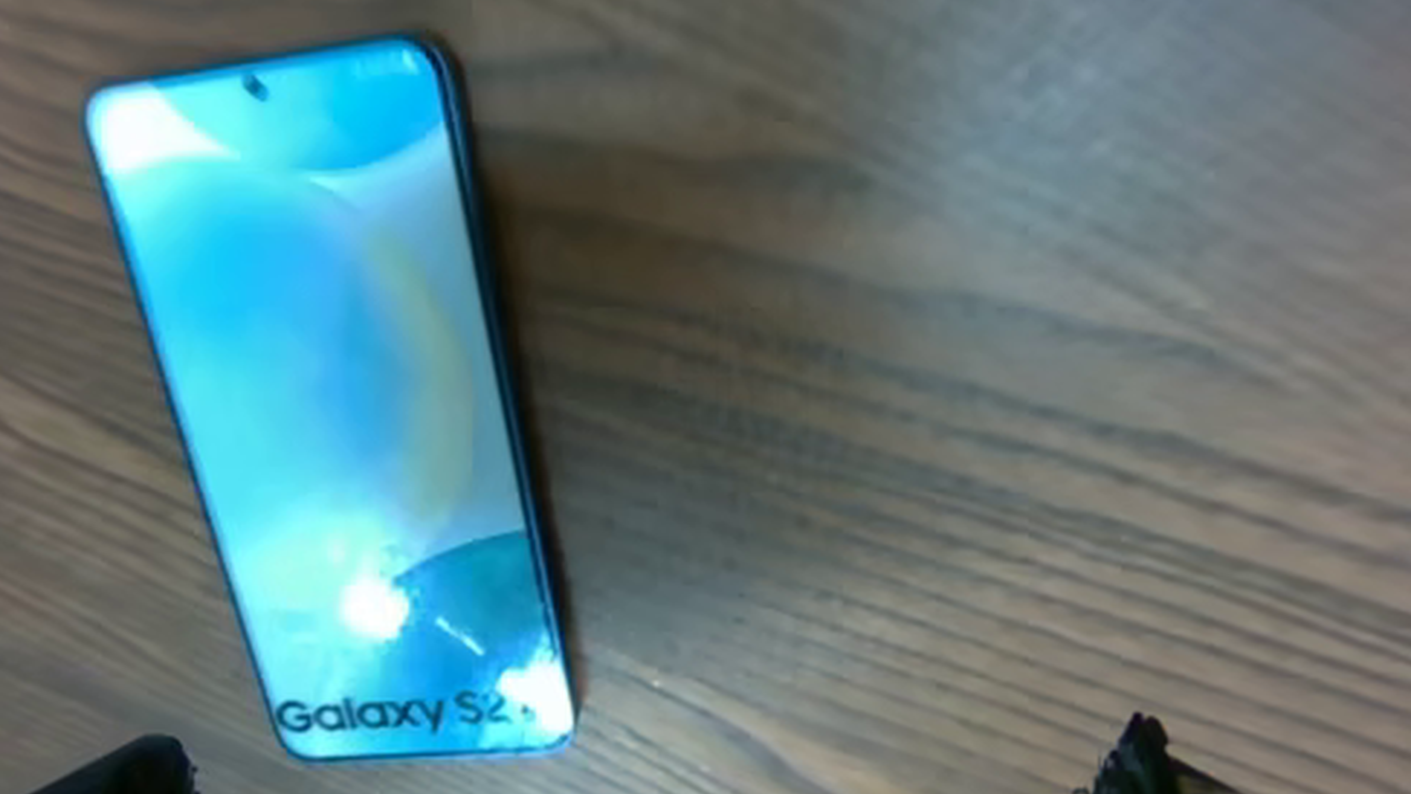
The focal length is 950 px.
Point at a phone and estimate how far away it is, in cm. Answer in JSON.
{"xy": [282, 157], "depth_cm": 18.0}
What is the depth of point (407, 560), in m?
0.208
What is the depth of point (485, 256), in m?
0.185
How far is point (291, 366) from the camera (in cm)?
19.4
